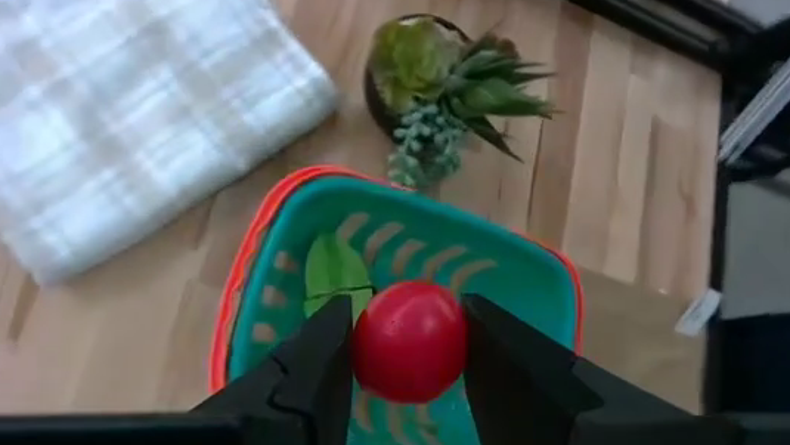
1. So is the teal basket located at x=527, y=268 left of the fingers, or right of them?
Right.
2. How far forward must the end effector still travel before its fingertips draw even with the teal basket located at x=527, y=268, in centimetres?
About 22 centimetres.
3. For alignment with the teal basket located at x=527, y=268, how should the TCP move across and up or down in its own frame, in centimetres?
Right 10 centimetres and down 9 centimetres.
